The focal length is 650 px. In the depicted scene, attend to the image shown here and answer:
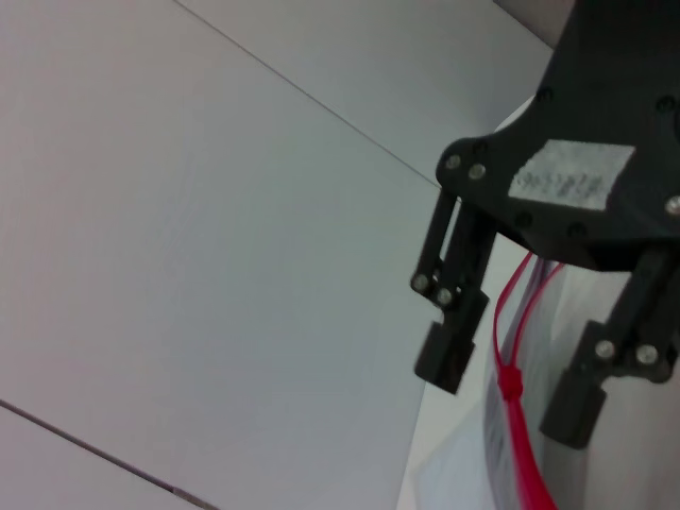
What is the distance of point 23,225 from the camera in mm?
479

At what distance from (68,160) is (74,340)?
0.146m

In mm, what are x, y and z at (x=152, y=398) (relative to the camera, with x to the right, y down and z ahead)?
(-134, 105, 482)

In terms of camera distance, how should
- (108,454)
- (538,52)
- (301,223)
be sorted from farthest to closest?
(538,52), (301,223), (108,454)

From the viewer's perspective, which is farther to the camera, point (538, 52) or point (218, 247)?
point (538, 52)

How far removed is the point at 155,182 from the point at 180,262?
0.242 feet

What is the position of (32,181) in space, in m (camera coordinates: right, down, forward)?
(-0.227, -0.058, 0.494)

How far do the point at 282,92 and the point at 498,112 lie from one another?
0.980ft

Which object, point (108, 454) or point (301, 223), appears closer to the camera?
point (108, 454)

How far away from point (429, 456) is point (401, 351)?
110mm

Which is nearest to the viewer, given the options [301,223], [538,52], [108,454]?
[108,454]

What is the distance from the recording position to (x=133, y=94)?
0.569 m

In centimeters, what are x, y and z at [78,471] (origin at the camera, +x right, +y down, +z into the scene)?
(-17.1, 14.3, 43.8)

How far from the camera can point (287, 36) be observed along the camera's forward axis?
0.686 m

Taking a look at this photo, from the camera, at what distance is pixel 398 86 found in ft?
2.442

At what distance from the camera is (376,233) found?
26.24 inches

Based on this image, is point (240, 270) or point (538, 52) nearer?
point (240, 270)

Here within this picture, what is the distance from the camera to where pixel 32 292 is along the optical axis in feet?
1.524

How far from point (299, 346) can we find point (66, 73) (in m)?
0.301

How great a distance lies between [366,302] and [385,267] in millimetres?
49

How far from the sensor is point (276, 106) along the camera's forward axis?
65.3 cm

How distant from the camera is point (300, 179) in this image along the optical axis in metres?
0.637

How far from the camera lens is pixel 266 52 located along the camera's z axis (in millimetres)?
667
